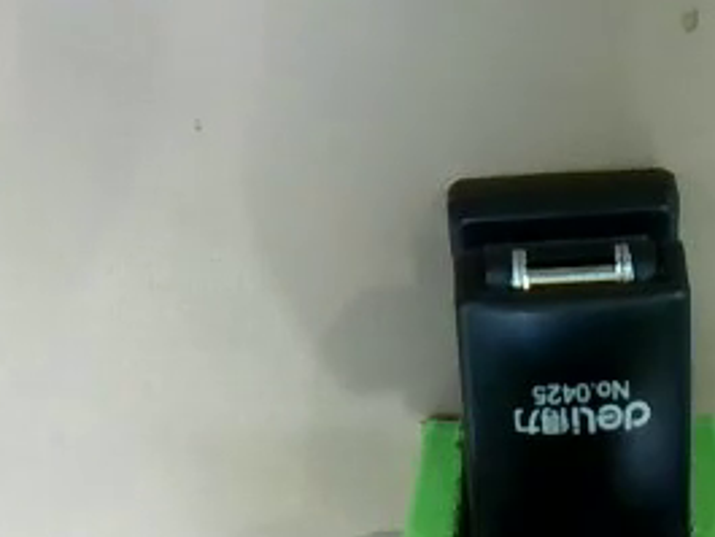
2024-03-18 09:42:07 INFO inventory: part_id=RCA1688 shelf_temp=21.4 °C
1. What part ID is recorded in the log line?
The recorded part ID is RCA1688.
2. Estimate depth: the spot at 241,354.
14.8 cm.
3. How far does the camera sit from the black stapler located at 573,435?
11.7 cm.
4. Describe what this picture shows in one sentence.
A black stapler-like device with upside-down white lettering sits between green gripper fingers in front of a plain pale surface.
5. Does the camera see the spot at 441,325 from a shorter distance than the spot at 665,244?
No.
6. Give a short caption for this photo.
Black stapler between green fingers
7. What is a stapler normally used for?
It is used to fasten sheets of paper together with metal staples.
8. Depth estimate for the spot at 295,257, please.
13.8 cm.
